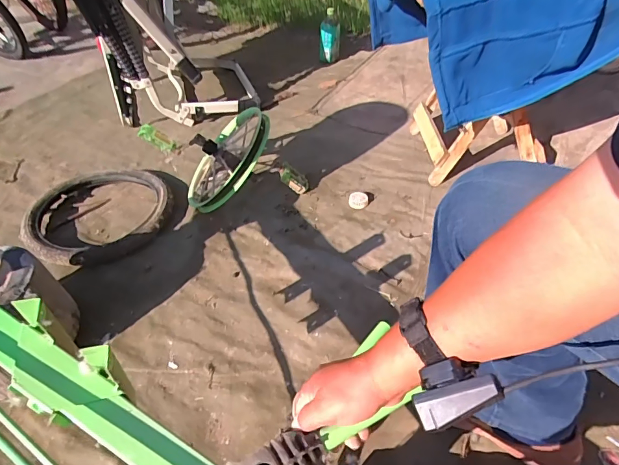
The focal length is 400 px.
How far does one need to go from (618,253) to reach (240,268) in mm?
772

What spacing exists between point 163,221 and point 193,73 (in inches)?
21.19

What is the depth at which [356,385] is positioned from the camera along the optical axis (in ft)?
1.23

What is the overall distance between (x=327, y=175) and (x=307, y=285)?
1.376 feet

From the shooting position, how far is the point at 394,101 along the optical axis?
5.023ft

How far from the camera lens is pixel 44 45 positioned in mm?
2054

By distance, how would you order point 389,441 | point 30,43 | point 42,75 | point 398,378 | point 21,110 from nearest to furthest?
1. point 398,378
2. point 389,441
3. point 21,110
4. point 42,75
5. point 30,43

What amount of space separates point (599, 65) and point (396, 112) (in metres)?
0.72

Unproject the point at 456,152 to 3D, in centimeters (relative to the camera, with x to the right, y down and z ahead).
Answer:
(38.4, -20.9, 105.1)

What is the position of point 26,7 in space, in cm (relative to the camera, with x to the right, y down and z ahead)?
(-155.7, -123.6, 221.5)

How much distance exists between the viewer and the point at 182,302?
0.87m

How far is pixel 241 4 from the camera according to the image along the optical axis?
8.459 feet

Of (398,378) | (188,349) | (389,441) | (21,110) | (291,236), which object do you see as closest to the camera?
(398,378)

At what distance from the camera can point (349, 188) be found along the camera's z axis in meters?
1.14

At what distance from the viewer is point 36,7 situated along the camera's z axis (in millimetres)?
2222

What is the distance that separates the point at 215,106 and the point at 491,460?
1.24m

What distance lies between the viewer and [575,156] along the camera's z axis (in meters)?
1.20

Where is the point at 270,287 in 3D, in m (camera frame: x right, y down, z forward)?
(-0.085, 0.121, 0.887)

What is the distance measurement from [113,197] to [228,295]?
510 millimetres

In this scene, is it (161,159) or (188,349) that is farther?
(161,159)

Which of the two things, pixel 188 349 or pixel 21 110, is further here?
pixel 21 110

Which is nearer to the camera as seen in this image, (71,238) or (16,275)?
(16,275)

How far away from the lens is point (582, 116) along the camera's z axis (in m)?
1.47
